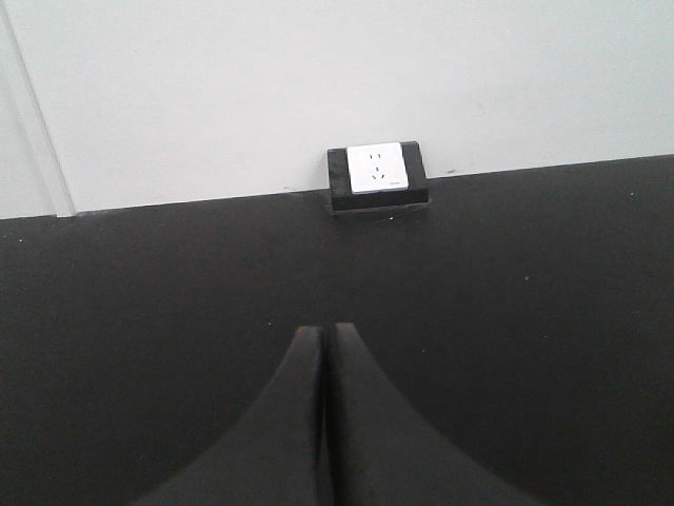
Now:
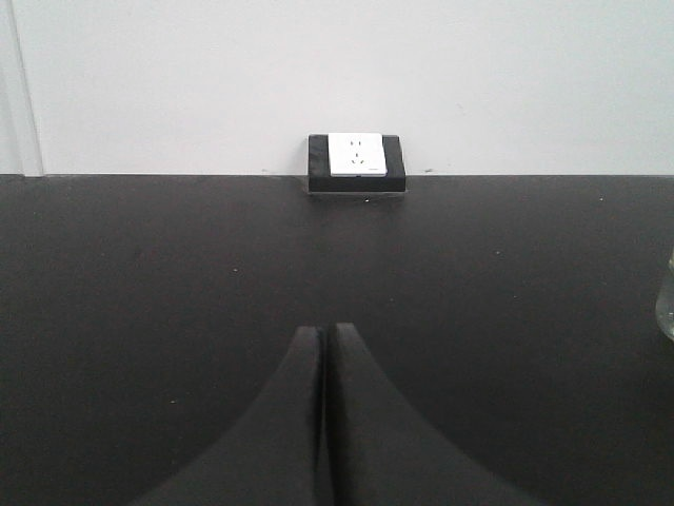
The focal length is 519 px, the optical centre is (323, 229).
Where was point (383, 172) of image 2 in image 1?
[405, 185]
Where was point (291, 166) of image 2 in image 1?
[312, 181]
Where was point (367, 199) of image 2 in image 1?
[390, 216]
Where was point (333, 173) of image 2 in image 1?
[354, 191]
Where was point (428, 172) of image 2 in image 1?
[450, 173]
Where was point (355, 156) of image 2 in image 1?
[375, 170]
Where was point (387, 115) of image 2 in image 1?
[405, 122]
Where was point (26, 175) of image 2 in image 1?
[59, 216]
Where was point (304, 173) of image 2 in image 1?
[326, 187]
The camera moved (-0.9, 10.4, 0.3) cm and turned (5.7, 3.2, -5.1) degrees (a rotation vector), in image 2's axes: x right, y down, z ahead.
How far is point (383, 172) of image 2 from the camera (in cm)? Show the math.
In image 1: (405, 185)
Lens distortion: small
With the camera's turn undone = (405, 185) rotated by (-5.7, -3.2, 5.1) degrees = (377, 243)
Disparity in y = 243 − 172 = 71 px
Pixels from centre = 243 − 229 = 14 px
Depth = (focal length × move down − pixels from centre × move ahead) ÷ disparity = (519 × 10.4 − 14 × 0.3) ÷ 71 = (5397.6 − 4.2) ÷ 71 = 5393.4 ÷ 71 = 76.0 cm
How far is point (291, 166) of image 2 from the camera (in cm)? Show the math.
In image 1: (312, 181)
Lens distortion: small
With the camera's turn undone = (312, 181) rotated by (-5.7, -3.2, 5.1) degrees = (285, 231)
Disparity in y = 231 − 166 = 65 px
Pixels from centre = 231 − 229 = 2 px
Depth = (focal length × move down − pixels from centre × move ahead) ÷ disparity = (519 × 10.4 − 2 × 0.3) ÷ 65 = (5397.6 − 0.6) ÷ 65 = 5397 ÷ 65 = 83.0 cm
